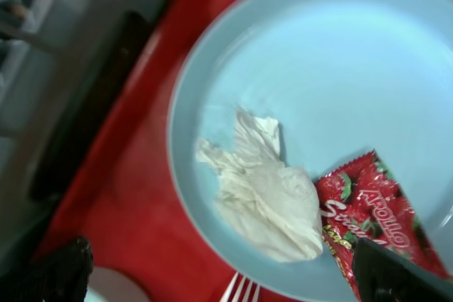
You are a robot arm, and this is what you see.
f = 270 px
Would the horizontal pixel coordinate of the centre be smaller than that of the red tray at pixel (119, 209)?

No

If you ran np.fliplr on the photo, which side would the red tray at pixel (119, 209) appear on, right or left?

Right

